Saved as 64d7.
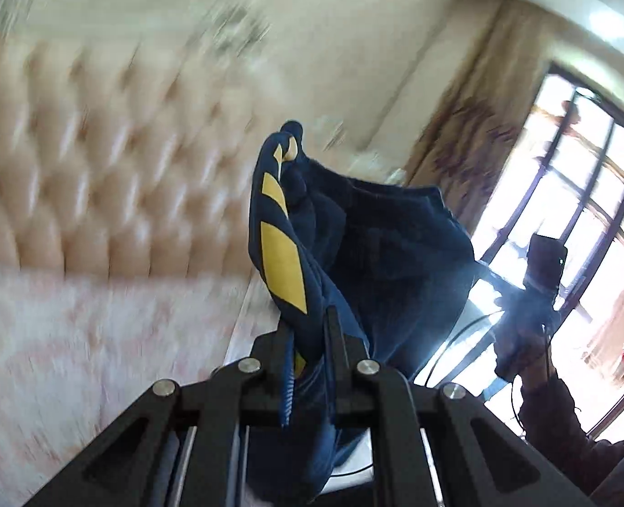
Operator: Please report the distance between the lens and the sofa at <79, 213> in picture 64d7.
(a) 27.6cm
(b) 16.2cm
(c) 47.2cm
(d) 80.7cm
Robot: (c)
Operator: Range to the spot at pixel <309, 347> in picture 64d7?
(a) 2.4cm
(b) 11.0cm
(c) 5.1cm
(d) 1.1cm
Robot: (b)
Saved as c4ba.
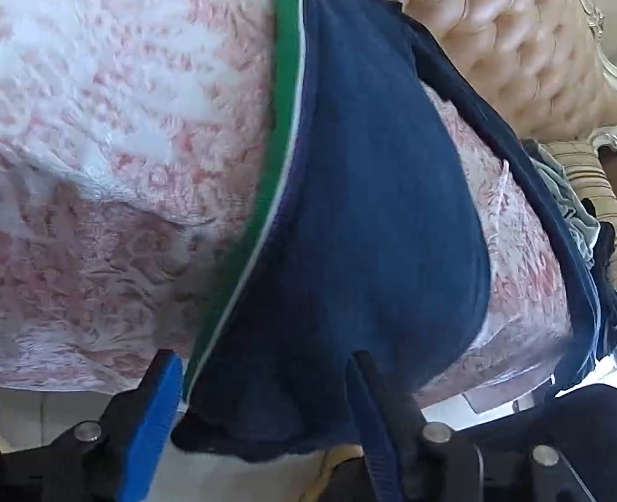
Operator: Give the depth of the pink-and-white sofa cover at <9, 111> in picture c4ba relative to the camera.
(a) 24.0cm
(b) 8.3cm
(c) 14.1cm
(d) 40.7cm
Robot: (b)
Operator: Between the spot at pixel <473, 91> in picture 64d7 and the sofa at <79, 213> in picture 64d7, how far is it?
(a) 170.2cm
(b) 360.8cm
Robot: (a)
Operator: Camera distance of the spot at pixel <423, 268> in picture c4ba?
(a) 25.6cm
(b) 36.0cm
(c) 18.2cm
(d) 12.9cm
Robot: (c)
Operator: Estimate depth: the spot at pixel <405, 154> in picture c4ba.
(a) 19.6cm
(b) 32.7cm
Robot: (a)
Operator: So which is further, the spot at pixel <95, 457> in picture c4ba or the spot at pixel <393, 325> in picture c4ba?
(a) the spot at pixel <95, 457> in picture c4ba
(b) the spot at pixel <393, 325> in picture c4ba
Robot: (b)
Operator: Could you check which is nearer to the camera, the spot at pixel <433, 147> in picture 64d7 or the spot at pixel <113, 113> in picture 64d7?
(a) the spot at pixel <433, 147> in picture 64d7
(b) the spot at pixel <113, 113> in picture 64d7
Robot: (b)
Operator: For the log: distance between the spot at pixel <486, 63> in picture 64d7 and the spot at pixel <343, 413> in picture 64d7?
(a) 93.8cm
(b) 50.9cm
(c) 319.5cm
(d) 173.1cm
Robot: (d)
